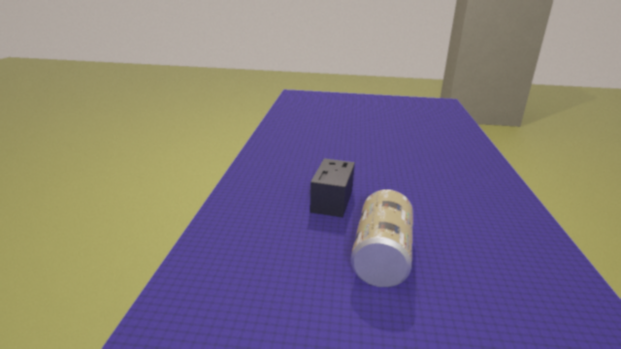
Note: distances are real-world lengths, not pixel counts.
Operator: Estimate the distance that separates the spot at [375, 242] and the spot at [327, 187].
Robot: 0.161 m
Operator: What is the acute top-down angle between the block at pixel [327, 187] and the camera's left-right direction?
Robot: 76 degrees
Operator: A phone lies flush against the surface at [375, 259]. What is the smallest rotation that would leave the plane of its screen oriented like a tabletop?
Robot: 90 degrees
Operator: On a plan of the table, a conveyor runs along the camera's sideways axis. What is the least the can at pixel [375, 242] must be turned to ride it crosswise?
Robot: 13 degrees
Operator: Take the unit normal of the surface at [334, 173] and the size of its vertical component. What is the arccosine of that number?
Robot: 0 degrees
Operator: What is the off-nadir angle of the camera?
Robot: 64 degrees
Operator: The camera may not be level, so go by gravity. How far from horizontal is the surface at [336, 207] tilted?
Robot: 90 degrees
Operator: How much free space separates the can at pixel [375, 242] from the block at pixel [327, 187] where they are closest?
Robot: 0.036 m
